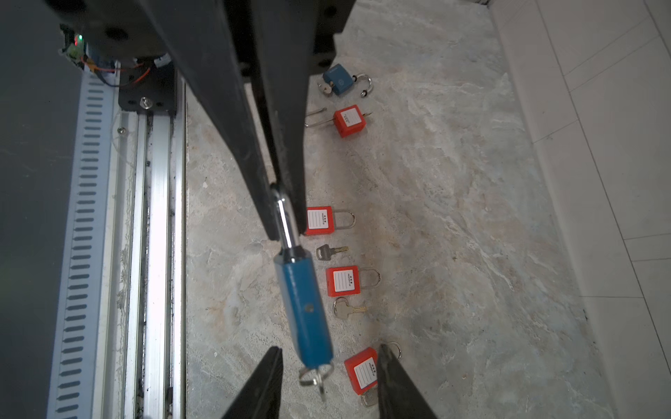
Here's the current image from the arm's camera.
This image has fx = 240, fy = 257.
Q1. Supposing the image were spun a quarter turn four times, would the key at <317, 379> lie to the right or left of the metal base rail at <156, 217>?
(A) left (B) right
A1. (B) right

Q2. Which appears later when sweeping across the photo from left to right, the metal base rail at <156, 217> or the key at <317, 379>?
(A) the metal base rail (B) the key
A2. (B) the key

